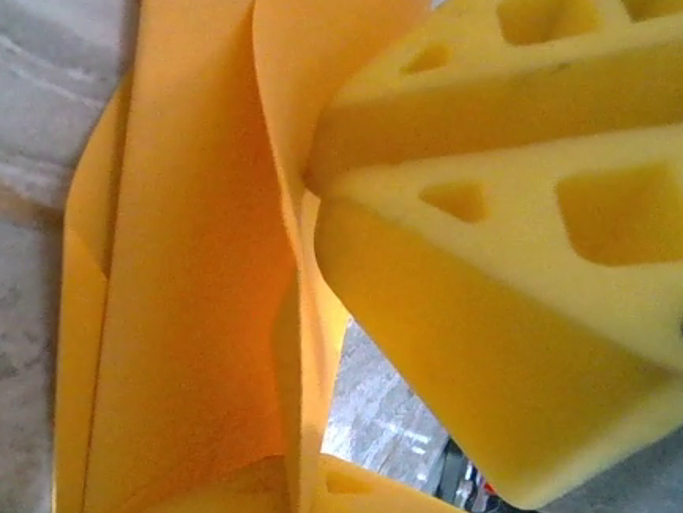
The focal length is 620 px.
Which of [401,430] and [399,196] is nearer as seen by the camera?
[399,196]

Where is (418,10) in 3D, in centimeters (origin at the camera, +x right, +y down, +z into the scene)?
(1.2, -3.9, 10.0)

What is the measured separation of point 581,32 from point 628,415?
0.04 meters

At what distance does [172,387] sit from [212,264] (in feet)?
0.05

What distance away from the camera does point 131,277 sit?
60 mm

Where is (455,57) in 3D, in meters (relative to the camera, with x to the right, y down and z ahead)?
(0.013, -0.023, 0.072)

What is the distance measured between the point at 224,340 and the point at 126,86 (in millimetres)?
34

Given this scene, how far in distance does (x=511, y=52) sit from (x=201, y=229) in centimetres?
3.9

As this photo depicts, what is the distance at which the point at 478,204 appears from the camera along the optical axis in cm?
5.9

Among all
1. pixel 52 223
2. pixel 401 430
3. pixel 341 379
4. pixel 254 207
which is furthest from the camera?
pixel 401 430

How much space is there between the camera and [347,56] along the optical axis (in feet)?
0.27

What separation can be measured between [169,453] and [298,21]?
53mm

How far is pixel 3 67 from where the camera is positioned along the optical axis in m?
0.04

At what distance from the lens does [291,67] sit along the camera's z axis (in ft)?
0.24

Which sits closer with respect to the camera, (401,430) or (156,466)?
(156,466)

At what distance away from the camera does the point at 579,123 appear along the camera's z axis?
2.73 inches

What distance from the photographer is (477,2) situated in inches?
3.05

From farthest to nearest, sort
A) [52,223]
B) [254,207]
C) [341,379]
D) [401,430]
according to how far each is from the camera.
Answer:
[401,430] > [341,379] > [254,207] > [52,223]

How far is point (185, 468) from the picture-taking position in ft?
0.25

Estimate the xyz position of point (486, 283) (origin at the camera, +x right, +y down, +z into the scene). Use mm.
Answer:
(12, 2, 54)

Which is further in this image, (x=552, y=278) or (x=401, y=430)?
(x=401, y=430)

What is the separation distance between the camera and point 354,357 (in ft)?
0.47

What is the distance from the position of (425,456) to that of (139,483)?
0.23 m
